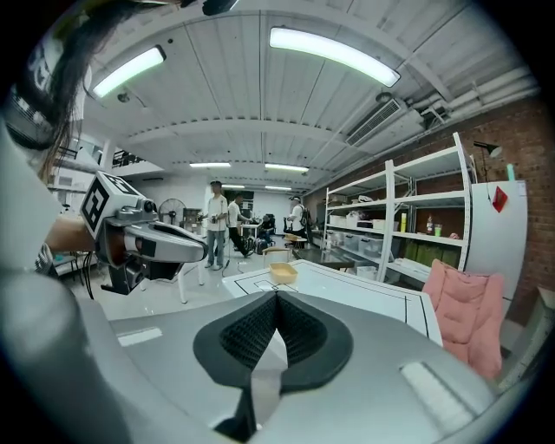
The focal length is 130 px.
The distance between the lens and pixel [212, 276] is 212 cm.
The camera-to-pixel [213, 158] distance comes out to 374 cm.
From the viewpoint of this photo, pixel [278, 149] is 325 cm away.
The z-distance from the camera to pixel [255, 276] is 64 cm.
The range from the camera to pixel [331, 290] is 55 cm.
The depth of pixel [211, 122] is 202 cm.
